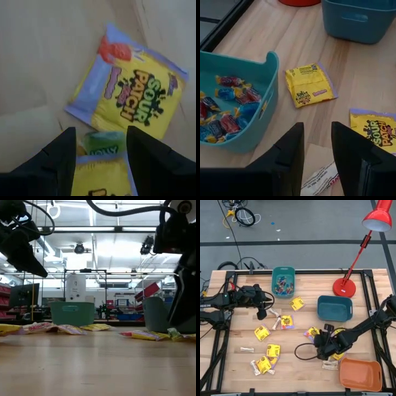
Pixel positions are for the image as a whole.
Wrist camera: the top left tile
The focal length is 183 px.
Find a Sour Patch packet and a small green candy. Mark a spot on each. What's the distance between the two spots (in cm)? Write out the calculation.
Sour Patch packet: at (129, 103), depth ~ 13.4 cm
Small green candy: at (101, 144), depth ~ 12.6 cm
Difference across the image ~ 3.5 cm
Depth difference = 13.4 - 12.6 = 0.8 cm
Distance = sqrt(difference across the image**2 + depth difference**2) = sqrt(3.5**2 + 0.8**2) = 3.6 cm
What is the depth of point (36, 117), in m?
0.13
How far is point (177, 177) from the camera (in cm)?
5.5
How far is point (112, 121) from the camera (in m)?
0.13
